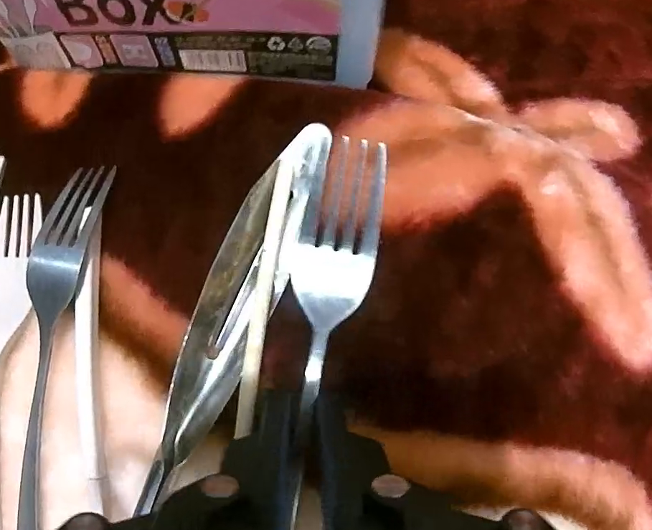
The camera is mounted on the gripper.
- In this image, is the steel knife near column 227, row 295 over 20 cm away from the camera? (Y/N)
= N
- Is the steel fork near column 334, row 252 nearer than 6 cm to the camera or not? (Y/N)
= N
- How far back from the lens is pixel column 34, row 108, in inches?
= 6.0
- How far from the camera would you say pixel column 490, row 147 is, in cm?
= 14.4
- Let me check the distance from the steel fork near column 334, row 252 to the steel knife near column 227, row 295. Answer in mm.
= 34
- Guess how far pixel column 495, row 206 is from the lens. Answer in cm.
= 13.8
